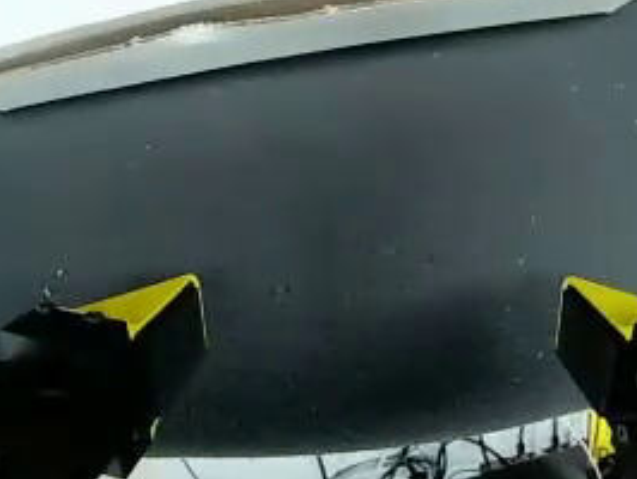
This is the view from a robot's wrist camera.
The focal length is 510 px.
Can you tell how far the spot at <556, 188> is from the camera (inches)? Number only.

5.0

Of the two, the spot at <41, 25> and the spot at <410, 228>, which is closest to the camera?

spot at <41, 25>

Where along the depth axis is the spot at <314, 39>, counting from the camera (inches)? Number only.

4.5

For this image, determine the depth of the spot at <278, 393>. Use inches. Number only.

5.4

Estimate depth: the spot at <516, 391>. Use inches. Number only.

5.3

